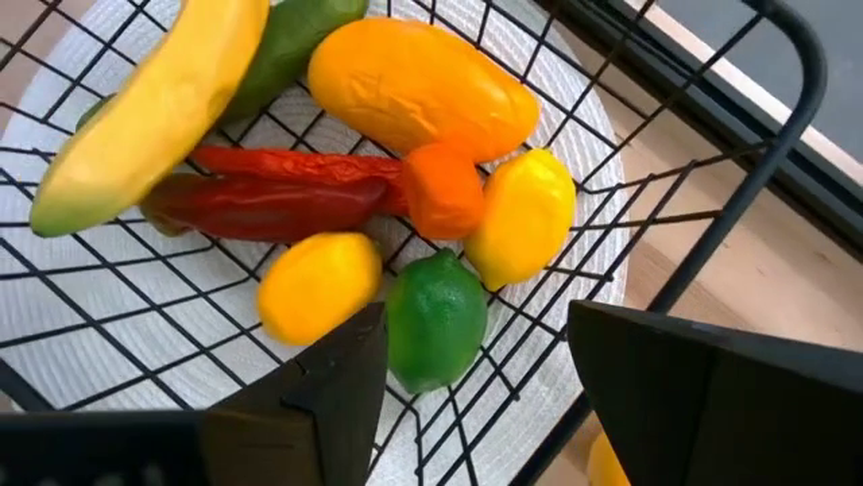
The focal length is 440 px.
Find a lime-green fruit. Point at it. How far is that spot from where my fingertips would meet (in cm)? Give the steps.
Where the fingertips would meet: pixel (481, 319), depth: about 10.9 cm
Lime-green fruit: pixel (434, 317), depth: about 19.5 cm
Ahead = object depth - fingertip depth = 19.5 - 10.9 = 8.6 cm
Right of the fingertips: about -1.2 cm
Down from the fingertips: about 1.4 cm
Straight-line distance = sqrt(ahead^2 + right^2 + down^2) = sqrt(8.6^2 + (-1.2)^2 + 1.4^2) = 8.8 cm
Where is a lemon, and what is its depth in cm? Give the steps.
Position in the image: (523, 215)
Edge pixels: (495, 291), (550, 151)
Size in the image = sqrt((550 - 495)^2 + (291 - 151)^2) = 150 px
True size: about 7.3 cm
Distance from the camera = focal length * true size / size in the image = 440 * 7.3 / 150 = 21.4 cm
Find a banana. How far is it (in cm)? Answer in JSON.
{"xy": [149, 115], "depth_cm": 17.8}
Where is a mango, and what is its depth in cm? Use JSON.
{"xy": [420, 88], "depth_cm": 19.8}
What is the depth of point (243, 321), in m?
0.246
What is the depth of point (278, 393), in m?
0.061
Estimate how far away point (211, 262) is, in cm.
25.0
